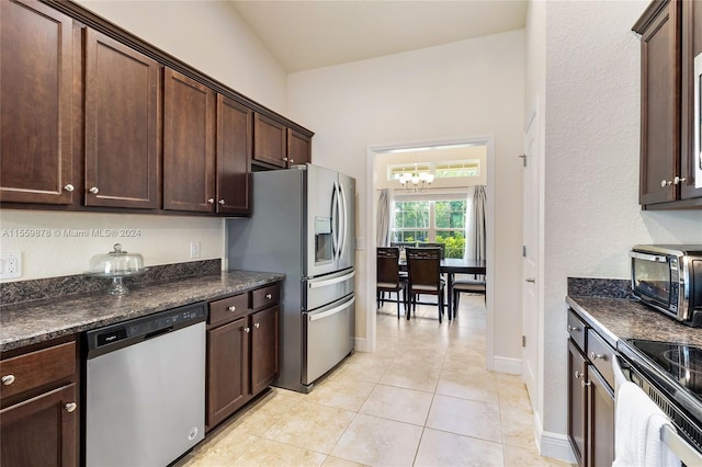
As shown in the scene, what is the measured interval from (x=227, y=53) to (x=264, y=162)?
41.6 inches

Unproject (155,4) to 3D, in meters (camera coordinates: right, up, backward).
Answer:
(-1.36, 1.59, -2.28)

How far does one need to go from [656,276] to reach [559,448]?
109cm

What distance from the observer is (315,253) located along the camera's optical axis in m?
2.72

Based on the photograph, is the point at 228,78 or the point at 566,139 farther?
the point at 228,78

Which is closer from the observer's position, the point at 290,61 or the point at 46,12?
the point at 46,12

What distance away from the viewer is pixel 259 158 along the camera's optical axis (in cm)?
285

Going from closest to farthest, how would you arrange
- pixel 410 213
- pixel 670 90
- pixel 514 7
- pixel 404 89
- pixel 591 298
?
pixel 670 90, pixel 591 298, pixel 514 7, pixel 404 89, pixel 410 213

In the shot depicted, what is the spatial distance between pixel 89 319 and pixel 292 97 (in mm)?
3164

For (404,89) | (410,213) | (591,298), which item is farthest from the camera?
(410,213)

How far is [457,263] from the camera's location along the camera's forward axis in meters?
4.72

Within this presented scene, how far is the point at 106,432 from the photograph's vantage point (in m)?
1.41

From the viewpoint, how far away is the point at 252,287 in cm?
233

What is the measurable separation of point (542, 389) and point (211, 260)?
2524 millimetres

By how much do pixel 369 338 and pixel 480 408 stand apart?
1333mm

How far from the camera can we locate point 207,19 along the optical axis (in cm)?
273

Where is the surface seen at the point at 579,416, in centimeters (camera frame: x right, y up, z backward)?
(111, -89, -160)

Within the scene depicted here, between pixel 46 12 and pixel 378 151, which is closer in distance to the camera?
pixel 46 12

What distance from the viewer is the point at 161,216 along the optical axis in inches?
92.4

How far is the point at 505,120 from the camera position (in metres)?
3.01

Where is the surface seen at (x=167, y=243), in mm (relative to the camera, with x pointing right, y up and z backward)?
(-1343, -76, -2402)

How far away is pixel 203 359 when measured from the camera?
1902 millimetres

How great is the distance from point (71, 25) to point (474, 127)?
2.94 m
